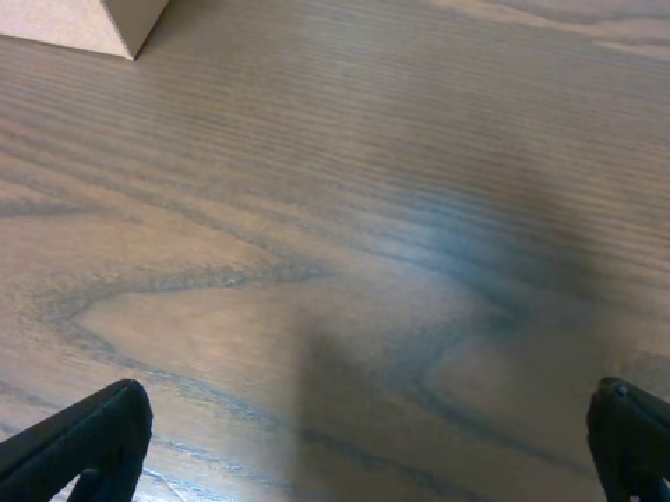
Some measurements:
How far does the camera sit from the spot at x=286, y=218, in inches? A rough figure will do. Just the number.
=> 8
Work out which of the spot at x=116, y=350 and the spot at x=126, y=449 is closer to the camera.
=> spot at x=126, y=449
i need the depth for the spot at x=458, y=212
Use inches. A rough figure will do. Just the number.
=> 8
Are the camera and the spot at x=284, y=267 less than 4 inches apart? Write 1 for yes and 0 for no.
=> 0
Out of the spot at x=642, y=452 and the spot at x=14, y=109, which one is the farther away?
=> spot at x=14, y=109
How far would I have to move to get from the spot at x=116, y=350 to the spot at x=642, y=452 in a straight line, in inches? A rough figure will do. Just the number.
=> 7
